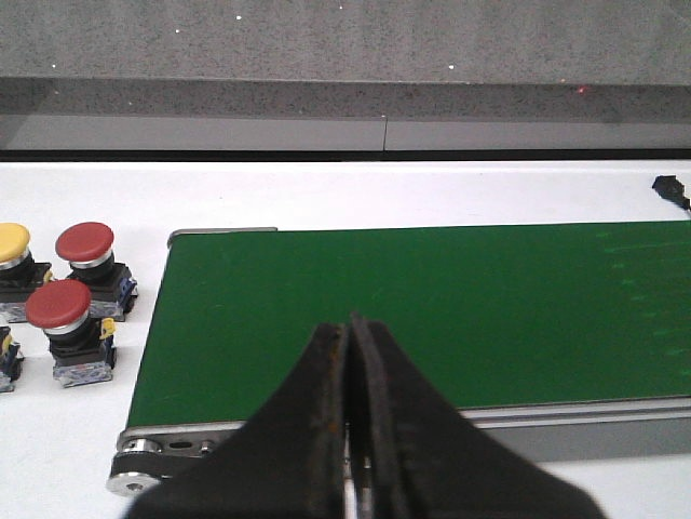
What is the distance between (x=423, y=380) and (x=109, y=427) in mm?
327

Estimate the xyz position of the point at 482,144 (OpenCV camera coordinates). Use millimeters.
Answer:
(148, -100, 581)

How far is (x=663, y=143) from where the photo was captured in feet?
1.94

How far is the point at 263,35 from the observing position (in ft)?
1.91

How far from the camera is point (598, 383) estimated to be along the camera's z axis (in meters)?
0.31

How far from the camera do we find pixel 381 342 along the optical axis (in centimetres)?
10.6

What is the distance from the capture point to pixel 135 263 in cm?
46.1

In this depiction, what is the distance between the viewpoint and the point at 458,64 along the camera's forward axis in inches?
21.29

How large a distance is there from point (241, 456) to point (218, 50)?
546 millimetres

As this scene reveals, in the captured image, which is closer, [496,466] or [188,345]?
[496,466]

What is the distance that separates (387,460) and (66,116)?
0.56m

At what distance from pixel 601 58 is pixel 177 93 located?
0.43m

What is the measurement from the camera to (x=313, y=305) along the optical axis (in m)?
0.34

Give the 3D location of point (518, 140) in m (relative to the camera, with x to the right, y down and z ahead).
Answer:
(0.188, -0.104, 0.579)

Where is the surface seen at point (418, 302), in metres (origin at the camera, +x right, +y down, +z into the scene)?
(0.047, 0.044, 0.349)

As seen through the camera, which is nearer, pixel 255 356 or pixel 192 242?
pixel 255 356

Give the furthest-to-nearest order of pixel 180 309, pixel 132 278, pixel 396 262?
1. pixel 132 278
2. pixel 396 262
3. pixel 180 309

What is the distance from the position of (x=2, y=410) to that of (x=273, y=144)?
33.8 cm

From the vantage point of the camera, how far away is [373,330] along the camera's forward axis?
0.11m

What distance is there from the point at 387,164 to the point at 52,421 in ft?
1.25

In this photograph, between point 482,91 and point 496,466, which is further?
point 482,91

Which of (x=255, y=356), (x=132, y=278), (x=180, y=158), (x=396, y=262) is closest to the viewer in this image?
(x=255, y=356)

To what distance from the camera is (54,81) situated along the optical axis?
50.3cm
